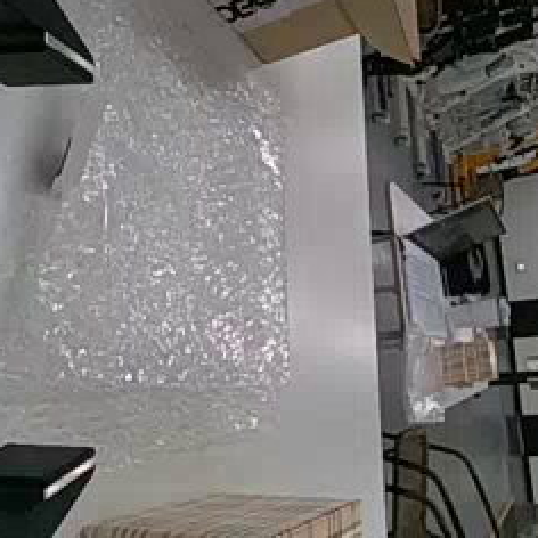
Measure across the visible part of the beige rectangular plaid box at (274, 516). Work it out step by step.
True size ≈ 12.7 cm
Edge pixels: (126, 516), (361, 516)
Size in the image = 361 − 126 = 235 px
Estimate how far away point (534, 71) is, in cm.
397.2
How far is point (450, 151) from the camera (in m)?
5.862
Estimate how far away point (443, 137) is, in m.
5.741
